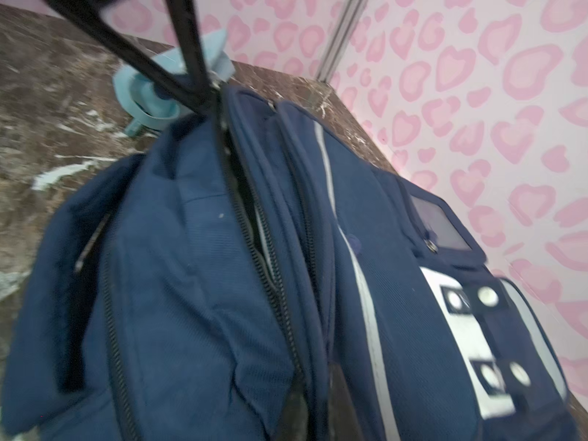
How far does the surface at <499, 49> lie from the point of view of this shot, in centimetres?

approx. 38.6 cm

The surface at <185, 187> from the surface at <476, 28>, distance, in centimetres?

approx. 55.4 cm

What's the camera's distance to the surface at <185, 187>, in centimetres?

approx. 14.1 cm

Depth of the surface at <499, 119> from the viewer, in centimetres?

approx. 39.5 cm

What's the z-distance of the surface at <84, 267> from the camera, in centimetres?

approx. 14.9 cm

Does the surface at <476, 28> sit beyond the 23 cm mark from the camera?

yes

